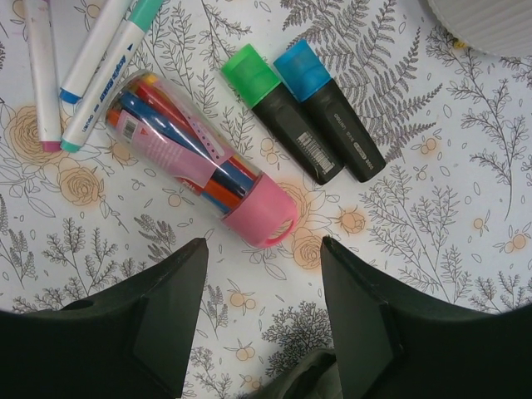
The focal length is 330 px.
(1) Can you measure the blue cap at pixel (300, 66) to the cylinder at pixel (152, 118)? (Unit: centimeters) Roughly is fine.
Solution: 10 centimeters.
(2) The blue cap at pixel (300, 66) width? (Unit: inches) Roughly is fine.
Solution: 1 inch.
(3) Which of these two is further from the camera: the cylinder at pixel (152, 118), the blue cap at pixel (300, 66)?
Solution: The blue cap.
